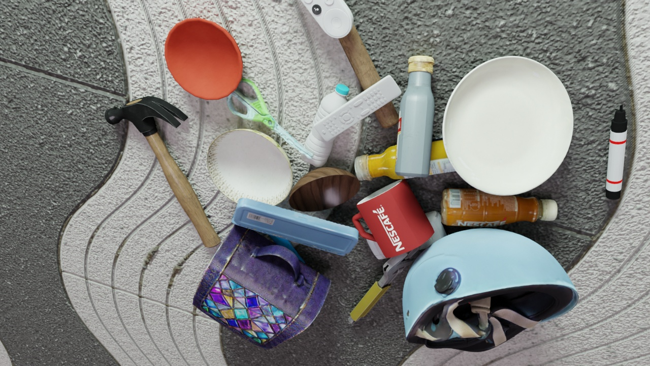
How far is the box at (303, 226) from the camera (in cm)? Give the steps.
Edges: (235, 210), (356, 244)
Actual size across the line of sight ≈ 21.3 cm
Size in pixels = √((356 − 235)² + (244 − 210)²) = 126 px
Focal length ≈ 470 px
Distance = focal length × actual size / size in pixels = 470 × 21.3 / 126 = 79.5 cm
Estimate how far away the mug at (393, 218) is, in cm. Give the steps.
Edges: (375, 191), (408, 251)
Actual size across the line of sight ≈ 11.0 cm
Size in pixels = √((408 − 375)² + (251 − 191)²) = 68 px
Distance = focal length × actual size / size in pixels = 470 × 11.0 / 68 = 76.0 cm
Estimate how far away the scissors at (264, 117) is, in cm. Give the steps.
Edges: (243, 78), (310, 159)
Actual size across the line of sight ≈ 16.2 cm
Size in pixels = √((310 − 243)² + (159 − 78)²) = 105 px
Distance = focal length × actual size / size in pixels = 470 × 16.2 / 105 = 72.5 cm
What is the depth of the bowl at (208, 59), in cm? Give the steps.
Edges: (203, 19), (204, 99)
Actual size across the line of sight ≈ 12.0 cm
Size in pixels = √((204 − 203)² + (99 − 19)²) = 80 px
Distance = focal length × actual size / size in pixels = 470 × 12.0 / 80 = 70.5 cm
